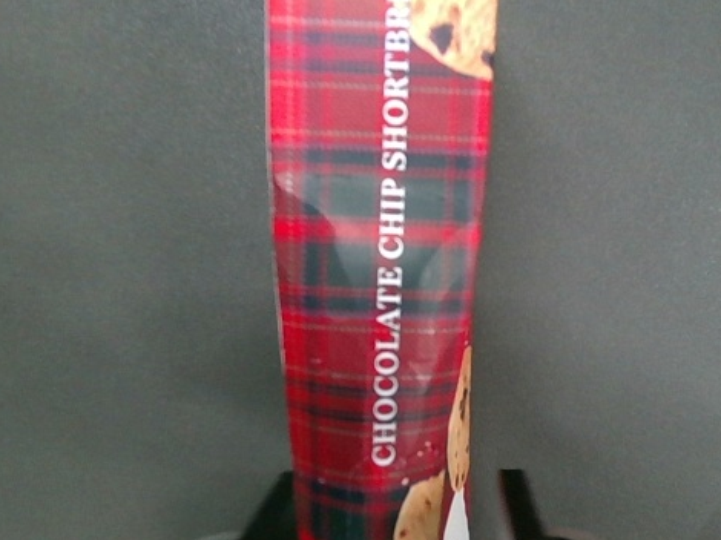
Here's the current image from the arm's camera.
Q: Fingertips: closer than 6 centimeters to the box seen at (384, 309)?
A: No
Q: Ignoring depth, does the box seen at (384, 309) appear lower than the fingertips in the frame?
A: No
